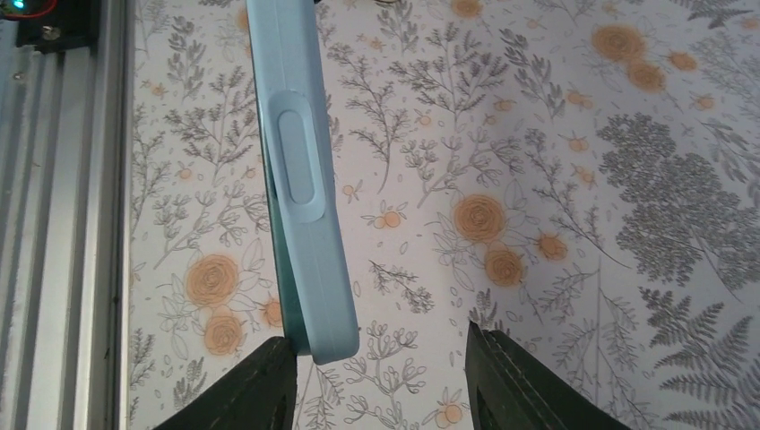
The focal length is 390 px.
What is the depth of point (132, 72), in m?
0.358
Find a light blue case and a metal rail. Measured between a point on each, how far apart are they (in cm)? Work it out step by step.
Light blue case: at (280, 18), depth ≈ 8.2 cm
Metal rail: at (62, 93), depth ≈ 34.8 cm
Offset in the image plane ≈ 28.0 cm
Depth offset = 34.8 - 8.2 = 26.6 cm
Distance = √(offset in the image plane² + depth offset²) = √(28.0² + 26.6²) = 38.6 cm
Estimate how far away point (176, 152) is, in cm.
32.4
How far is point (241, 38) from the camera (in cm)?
36.8
